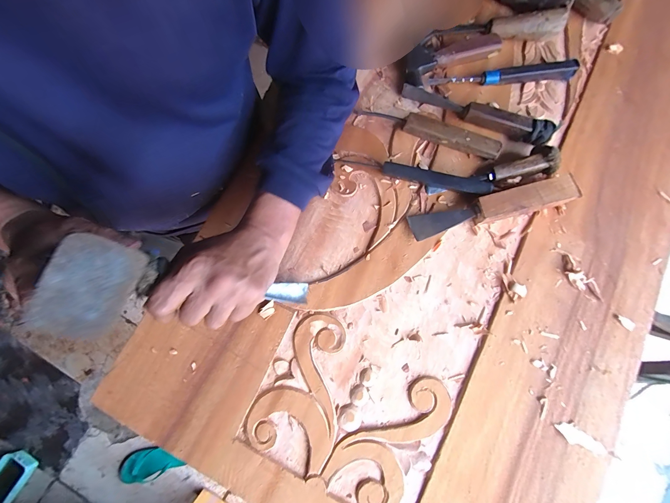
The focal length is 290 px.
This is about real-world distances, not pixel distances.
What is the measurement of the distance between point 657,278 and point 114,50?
2.095 ft

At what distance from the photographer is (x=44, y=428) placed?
3.750 ft

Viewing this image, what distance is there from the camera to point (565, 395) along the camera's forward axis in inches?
13.98

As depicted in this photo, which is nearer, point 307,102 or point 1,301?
point 307,102

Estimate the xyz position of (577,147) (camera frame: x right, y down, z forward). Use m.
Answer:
(0.363, -0.156, 0.432)

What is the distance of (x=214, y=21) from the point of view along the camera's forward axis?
8.47 inches

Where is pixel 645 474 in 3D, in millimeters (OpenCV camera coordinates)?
(1139, 817, 1057)

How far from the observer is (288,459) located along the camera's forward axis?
0.34 m

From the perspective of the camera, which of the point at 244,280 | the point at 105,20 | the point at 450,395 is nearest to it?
the point at 105,20

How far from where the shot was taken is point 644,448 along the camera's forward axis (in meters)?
1.05

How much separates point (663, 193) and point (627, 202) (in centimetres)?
5.2

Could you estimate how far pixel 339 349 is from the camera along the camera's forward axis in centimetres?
36.9

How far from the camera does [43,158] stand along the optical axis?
0.24m

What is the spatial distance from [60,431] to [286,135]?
5.112ft

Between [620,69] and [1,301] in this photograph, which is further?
[1,301]

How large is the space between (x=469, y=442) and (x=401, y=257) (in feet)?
0.78

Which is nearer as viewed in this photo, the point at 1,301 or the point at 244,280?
the point at 244,280

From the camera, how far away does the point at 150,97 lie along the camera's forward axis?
239mm

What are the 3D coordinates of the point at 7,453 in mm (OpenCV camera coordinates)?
(-1253, 772, 1104)

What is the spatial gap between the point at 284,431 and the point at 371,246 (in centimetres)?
25.6

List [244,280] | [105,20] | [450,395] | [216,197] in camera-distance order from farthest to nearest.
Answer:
[216,197] > [450,395] > [244,280] > [105,20]

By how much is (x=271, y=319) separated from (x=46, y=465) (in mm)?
1465

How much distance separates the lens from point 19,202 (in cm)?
30.6
